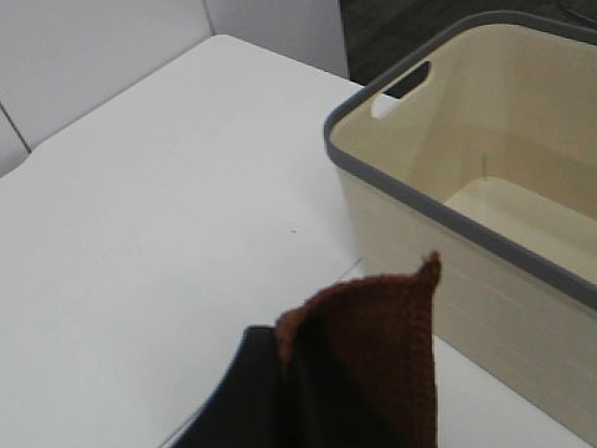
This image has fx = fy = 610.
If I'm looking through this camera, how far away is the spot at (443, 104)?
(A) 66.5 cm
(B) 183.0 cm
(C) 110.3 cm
A
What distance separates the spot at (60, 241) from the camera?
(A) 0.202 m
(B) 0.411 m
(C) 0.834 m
C
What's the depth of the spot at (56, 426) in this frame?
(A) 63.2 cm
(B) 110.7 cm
A
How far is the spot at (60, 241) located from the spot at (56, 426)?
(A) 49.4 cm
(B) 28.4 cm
B
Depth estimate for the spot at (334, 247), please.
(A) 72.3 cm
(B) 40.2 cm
A
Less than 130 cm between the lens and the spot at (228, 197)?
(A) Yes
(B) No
A
